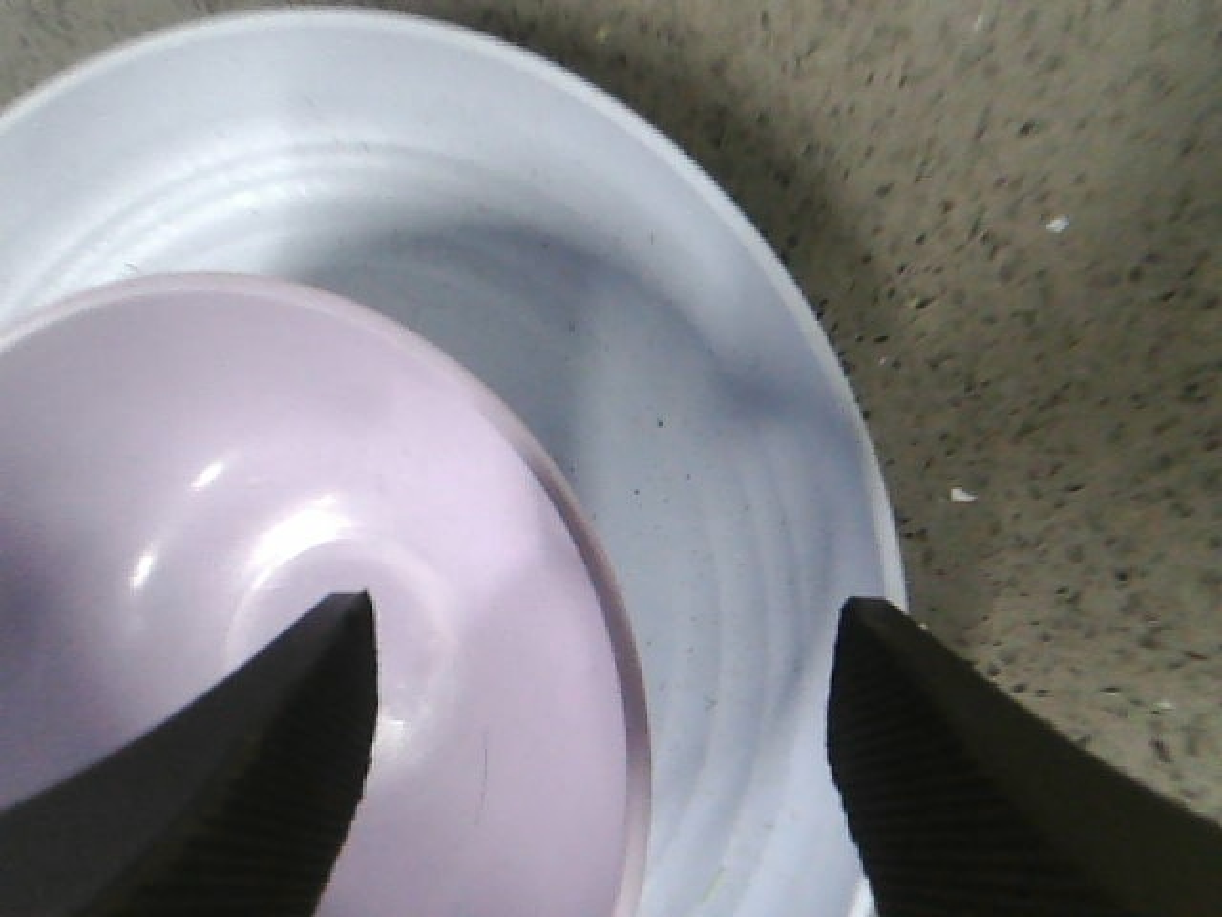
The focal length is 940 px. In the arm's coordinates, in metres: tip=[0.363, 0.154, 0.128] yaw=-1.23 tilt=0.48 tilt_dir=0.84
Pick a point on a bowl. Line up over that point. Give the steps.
Bowl: at (231, 449)
Going straight down, the gripper lands at: (610, 662)
Gap right in the image ≈ -0.082 m
Gap up in the image ≈ 0.027 m
Image right, in the arm's axes = (cos(yaw), sin(yaw)) = (cos(-1.23), sin(-1.23)) = (0.334, -0.942)
Image up, in the arm's axes = (-sin(yaw), cos(yaw)) = (0.942, 0.334)
Move = gap right · image right + gap up · image up = -0.082 · (0.334, -0.942) + 0.027 · (0.942, 0.334) = (-0.002, 0.086) m
Goal = tip + move = (0.363, 0.154) + (-0.002, 0.086) = (0.361, 0.240) m
Length of the move = √((-0.002)² + 0.086²) = 0.086 m
Already lined up (within 0.02 m)? 0.086 ≥ 0.02, so no
